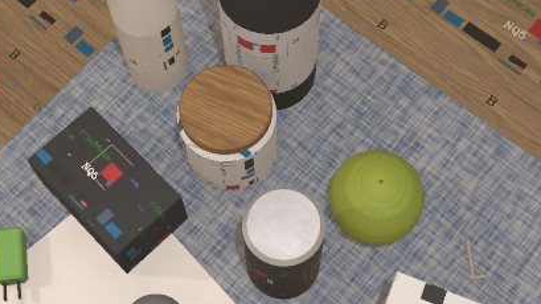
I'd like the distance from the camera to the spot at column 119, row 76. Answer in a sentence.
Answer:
The depth of the spot at column 119, row 76 is 94.0 cm.
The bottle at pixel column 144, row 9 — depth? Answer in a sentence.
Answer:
The depth at the bottle at pixel column 144, row 9 is 79.5 cm.
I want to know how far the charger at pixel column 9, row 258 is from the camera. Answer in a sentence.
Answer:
From where the picture was taken, the charger at pixel column 9, row 258 is about 84.7 cm away.
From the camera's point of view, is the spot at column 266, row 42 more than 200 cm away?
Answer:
no
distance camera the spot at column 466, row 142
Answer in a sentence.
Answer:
Relative to the camera, the spot at column 466, row 142 sits at a depth of 91.1 cm.
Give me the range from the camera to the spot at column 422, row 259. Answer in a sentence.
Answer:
Along the camera's viewing axis, the spot at column 422, row 259 is 86.9 cm out.
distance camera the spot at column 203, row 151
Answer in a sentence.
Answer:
The spot at column 203, row 151 has a depth from the camera of 82.1 cm.
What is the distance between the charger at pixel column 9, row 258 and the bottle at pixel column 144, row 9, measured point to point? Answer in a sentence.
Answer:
The vector from the charger at pixel column 9, row 258 to the bottle at pixel column 144, row 9 has a length of 25.4 cm.
